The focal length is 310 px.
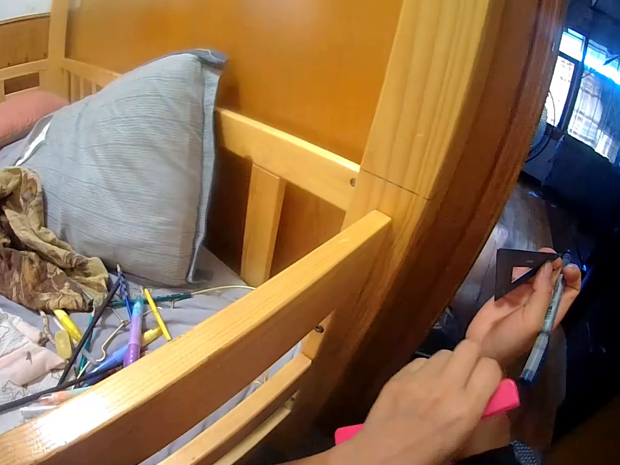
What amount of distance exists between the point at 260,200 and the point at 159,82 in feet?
0.849

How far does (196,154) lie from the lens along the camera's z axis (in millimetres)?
453

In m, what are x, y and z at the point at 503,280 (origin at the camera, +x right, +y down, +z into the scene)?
(0.155, 0.040, 0.214)

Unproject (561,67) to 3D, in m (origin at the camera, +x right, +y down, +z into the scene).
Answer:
(3.612, -2.248, 2.846)

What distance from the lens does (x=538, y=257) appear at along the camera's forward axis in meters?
0.210

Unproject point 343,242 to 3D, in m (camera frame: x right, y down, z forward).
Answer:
(0.024, 0.007, 0.221)

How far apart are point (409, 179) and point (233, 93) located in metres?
0.422

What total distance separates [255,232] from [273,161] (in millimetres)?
130

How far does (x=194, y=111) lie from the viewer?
43.9 cm

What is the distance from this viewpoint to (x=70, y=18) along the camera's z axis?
1.047 metres

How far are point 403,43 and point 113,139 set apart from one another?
1.513ft

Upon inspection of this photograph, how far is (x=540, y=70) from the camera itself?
228mm

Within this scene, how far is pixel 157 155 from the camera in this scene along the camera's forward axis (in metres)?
0.424

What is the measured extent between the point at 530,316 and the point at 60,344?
0.543 meters

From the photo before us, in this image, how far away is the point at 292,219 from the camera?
1.650 feet

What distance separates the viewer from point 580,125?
7.421 feet

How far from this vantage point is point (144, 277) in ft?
1.496
